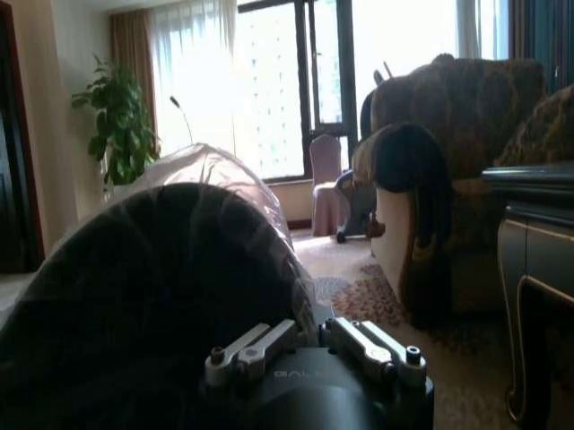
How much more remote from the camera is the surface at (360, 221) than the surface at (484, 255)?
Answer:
Around 1.76m.
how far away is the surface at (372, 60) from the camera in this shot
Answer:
Around 3.73m.
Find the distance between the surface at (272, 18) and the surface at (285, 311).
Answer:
Around 4.14m.
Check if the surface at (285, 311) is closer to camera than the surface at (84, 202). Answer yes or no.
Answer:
Yes.
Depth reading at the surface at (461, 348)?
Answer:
Around 1.07m.
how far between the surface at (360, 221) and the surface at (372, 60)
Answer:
Around 1.80m.
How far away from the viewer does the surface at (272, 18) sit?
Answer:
Around 3.81m.
